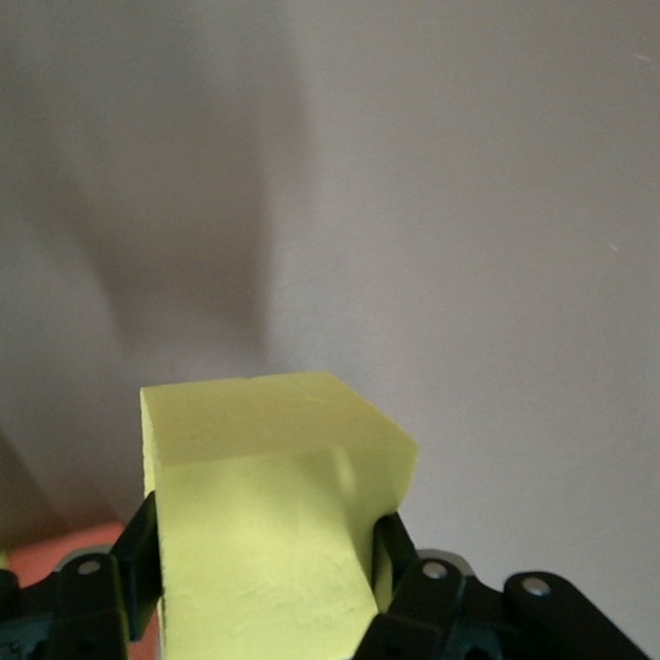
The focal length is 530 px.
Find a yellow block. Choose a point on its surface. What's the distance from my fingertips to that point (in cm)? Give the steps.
Where the fingertips would meet: at (270, 537), depth ≈ 16.4 cm
Yellow block: at (274, 470), depth ≈ 12.0 cm
Ahead = object depth - fingertip depth = 12.0 - 16.4 = -4.4 cm
Right of the fingertips ≈ 0.4 cm
Down from the fingertips ≈ -3.2 cm
Straight-line distance = √(ahead² + right² + down²) = √((-4.4)² + 0.4² + (-3.2)²) = 5.5 cm
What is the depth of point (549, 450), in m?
0.309
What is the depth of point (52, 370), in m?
0.232
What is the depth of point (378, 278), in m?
0.239
